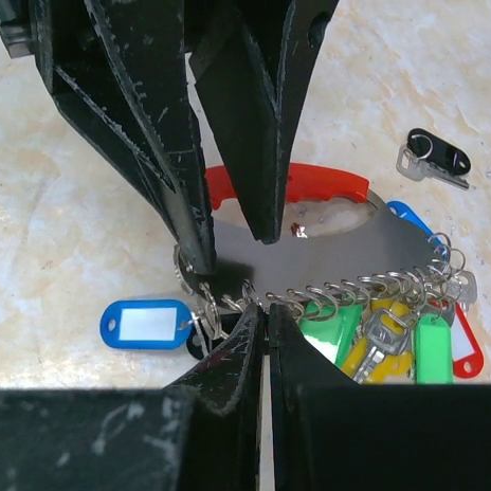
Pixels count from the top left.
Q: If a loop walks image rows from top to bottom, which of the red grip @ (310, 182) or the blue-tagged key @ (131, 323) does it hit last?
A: The blue-tagged key
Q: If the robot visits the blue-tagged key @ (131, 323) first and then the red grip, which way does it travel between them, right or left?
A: Right
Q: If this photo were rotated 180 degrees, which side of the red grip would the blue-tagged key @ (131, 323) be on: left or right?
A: Right
